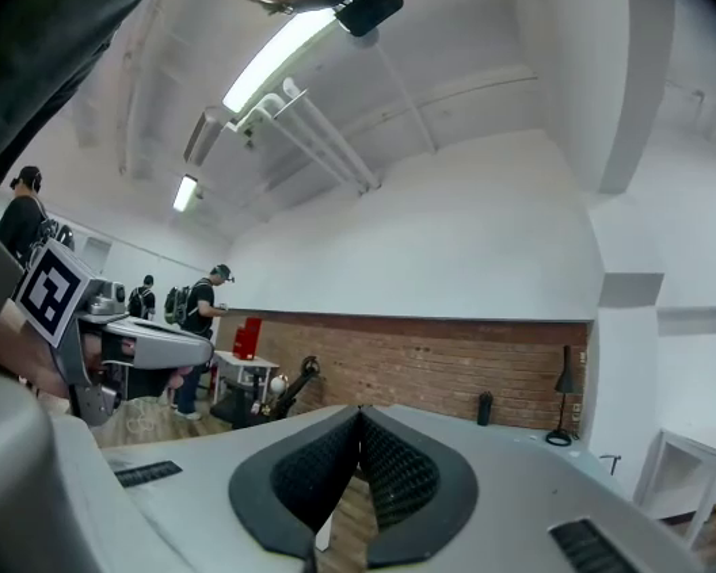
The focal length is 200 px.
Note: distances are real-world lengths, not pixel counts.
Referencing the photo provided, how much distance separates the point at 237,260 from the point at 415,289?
12.464 feet

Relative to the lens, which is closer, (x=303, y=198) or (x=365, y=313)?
(x=365, y=313)

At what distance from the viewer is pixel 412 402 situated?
1.32 meters

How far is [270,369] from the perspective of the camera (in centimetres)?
231.4

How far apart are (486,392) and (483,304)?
55.4 cm

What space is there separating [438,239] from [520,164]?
0.94 m

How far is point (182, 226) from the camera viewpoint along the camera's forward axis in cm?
340.5

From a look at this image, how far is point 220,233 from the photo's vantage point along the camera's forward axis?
13.613 ft

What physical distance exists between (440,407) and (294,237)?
8.416 feet

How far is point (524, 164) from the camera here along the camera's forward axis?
123.3 centimetres

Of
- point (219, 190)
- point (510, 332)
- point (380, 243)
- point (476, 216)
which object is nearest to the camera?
point (510, 332)

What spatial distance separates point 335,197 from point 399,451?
2696 mm

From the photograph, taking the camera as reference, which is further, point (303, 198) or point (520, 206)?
point (303, 198)

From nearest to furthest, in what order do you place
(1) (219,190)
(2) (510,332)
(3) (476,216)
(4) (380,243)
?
(2) (510,332), (3) (476,216), (4) (380,243), (1) (219,190)

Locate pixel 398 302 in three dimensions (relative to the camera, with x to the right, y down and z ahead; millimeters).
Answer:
(301, 121, 1520)

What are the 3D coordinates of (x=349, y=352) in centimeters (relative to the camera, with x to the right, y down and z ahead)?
(-8.1, 60.1, 179.3)

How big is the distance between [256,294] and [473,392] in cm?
294.4

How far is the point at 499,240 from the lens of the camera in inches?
47.50

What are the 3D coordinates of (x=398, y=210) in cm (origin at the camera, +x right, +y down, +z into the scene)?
(36.2, -69.8, 181.5)

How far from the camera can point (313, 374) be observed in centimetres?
161.8

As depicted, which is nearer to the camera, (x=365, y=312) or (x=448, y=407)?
(x=448, y=407)

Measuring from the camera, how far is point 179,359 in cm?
13.3

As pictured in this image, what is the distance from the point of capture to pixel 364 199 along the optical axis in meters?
2.14
